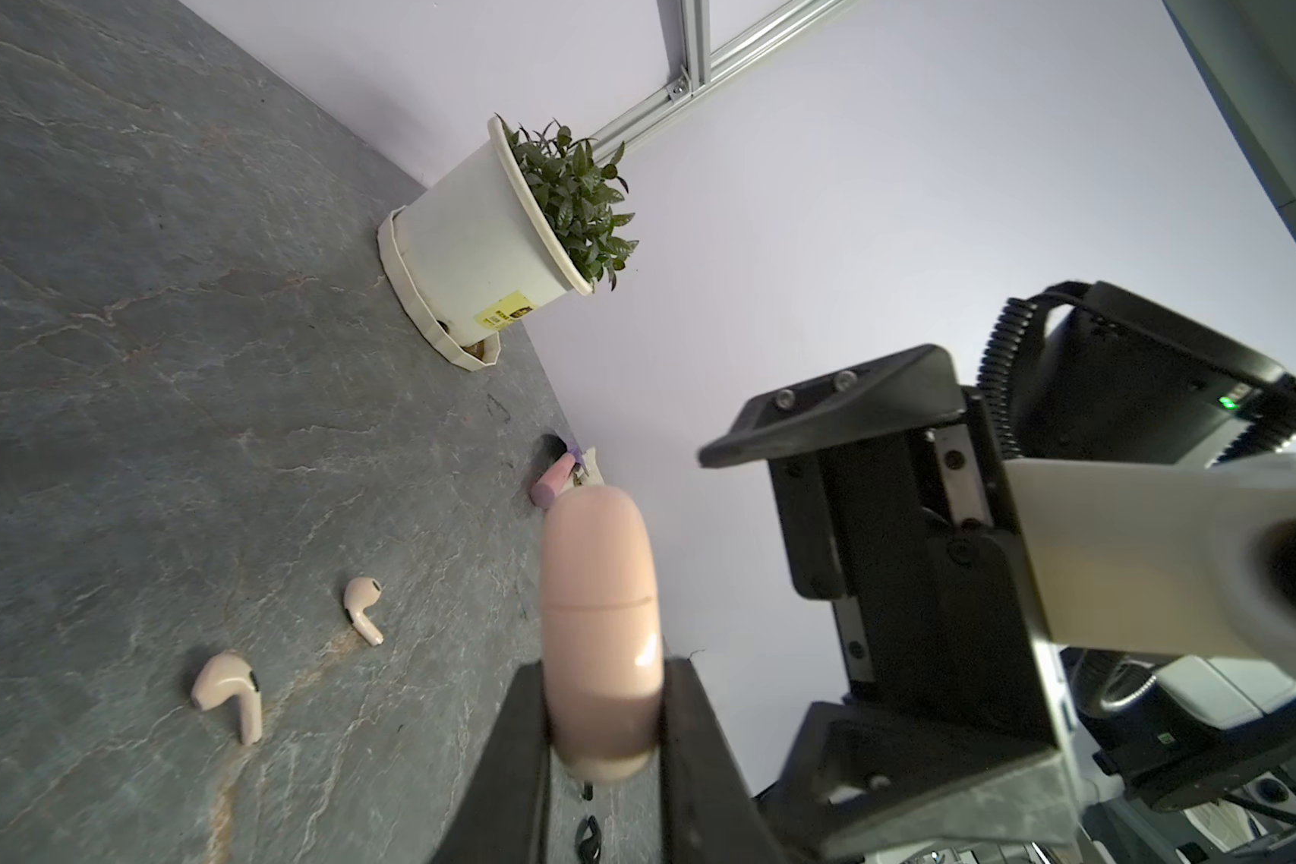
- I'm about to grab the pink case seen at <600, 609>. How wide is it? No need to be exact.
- Around 0.02 m
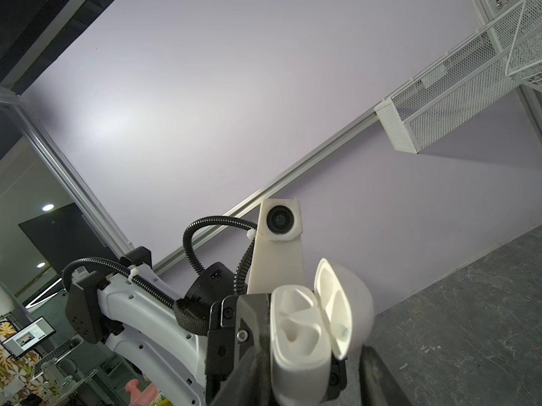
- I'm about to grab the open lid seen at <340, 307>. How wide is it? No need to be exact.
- Around 0.02 m
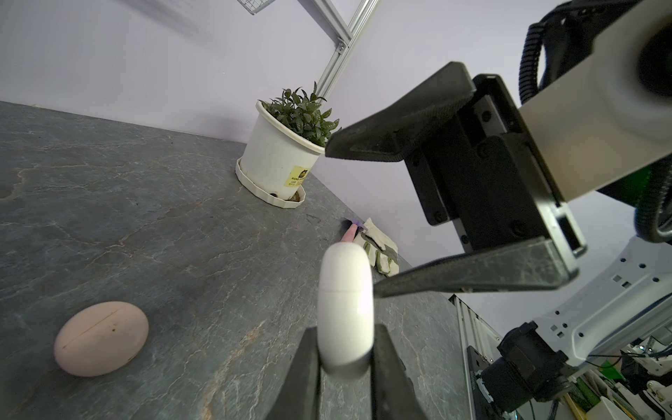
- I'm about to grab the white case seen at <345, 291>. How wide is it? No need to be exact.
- Around 0.02 m
